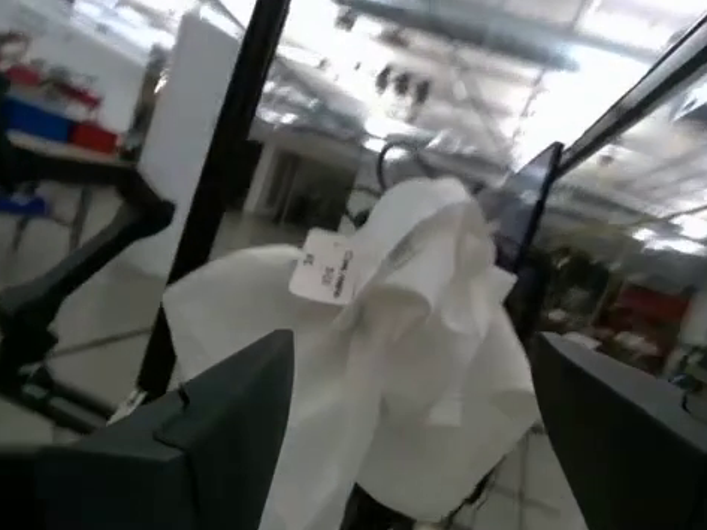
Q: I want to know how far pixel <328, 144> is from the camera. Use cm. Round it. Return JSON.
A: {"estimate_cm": 472}
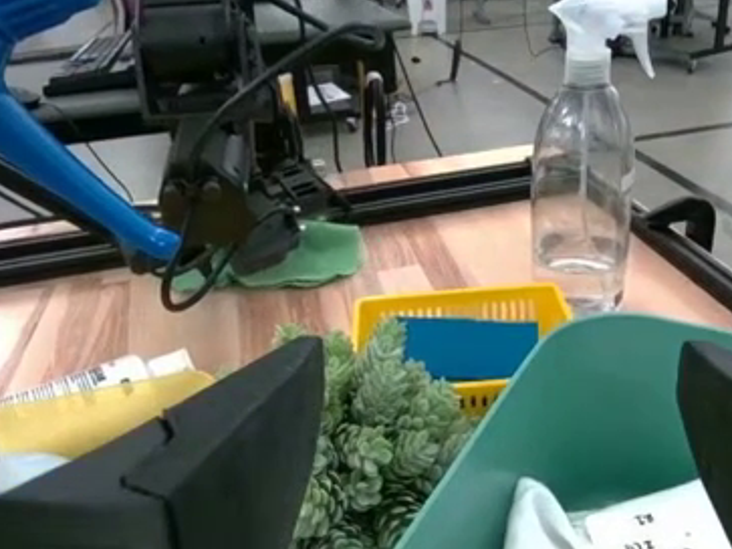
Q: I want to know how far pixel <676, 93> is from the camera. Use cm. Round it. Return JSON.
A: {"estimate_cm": 401}
